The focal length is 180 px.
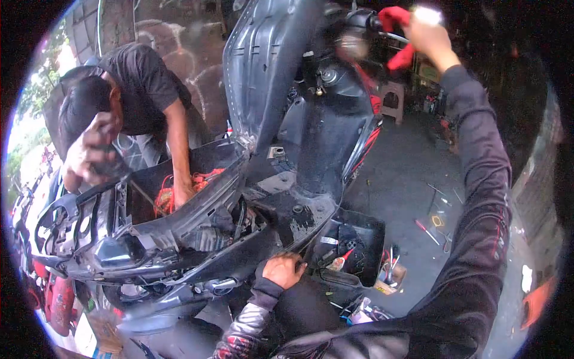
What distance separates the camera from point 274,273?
17.36 inches

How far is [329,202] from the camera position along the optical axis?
81.7 centimetres

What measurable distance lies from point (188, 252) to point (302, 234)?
1.426 ft

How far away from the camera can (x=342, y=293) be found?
0.746 m

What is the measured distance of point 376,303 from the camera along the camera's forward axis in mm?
689

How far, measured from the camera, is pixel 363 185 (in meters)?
1.179

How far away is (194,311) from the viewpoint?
514 millimetres

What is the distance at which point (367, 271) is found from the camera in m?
0.774

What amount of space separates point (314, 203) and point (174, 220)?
0.596 m

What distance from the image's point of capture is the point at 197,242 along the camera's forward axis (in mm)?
402

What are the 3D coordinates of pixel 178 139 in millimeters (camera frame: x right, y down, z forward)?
(-310, -126, 432)

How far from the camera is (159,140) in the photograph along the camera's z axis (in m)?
0.699

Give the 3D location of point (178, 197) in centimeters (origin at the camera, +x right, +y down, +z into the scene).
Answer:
(-28.6, 3.2, 40.8)

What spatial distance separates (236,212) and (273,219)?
0.264 metres

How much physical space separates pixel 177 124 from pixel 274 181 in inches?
23.07

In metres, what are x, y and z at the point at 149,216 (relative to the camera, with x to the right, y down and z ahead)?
(-0.378, 0.085, 0.385)

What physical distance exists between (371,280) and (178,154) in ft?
3.043
